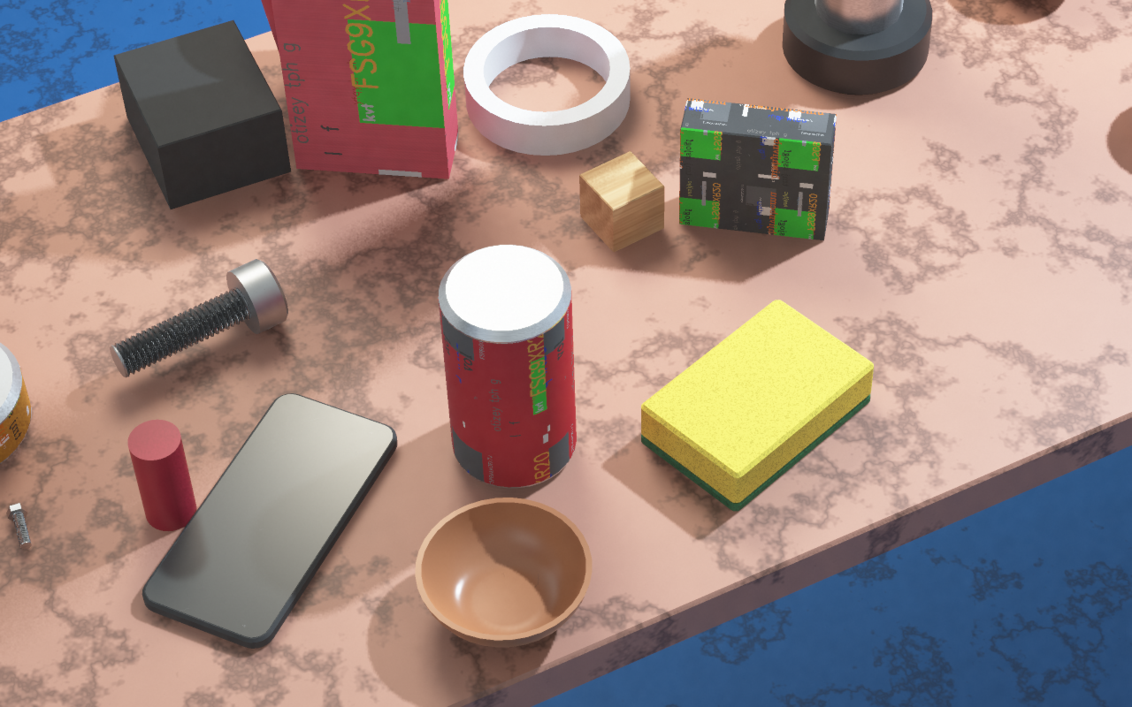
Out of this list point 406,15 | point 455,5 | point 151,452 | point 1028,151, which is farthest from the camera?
point 455,5

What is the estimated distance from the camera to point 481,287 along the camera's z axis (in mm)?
1203

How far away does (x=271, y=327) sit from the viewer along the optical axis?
4.405ft

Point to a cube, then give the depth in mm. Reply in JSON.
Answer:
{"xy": [622, 201], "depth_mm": 1364}

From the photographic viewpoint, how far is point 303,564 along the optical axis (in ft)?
4.049

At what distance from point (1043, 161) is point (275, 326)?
0.457m

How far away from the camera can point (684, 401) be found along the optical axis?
127.0cm

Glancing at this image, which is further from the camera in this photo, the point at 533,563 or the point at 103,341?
the point at 103,341

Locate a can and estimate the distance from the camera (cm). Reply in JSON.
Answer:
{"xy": [509, 365], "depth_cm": 119.6}

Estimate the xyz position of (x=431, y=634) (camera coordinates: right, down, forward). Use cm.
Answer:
(-6.7, 14.0, 121.3)

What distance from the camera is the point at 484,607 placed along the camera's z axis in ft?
3.998

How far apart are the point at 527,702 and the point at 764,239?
32.5 cm

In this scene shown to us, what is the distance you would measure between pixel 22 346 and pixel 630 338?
0.336 m

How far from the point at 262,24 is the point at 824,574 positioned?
1.347 meters

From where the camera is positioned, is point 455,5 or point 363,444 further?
point 455,5

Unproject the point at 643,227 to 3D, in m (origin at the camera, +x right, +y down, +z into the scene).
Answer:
(0.044, -0.072, 1.385)

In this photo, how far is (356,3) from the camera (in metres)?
1.335

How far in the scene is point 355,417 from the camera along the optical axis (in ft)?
4.259

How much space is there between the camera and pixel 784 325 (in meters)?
1.304
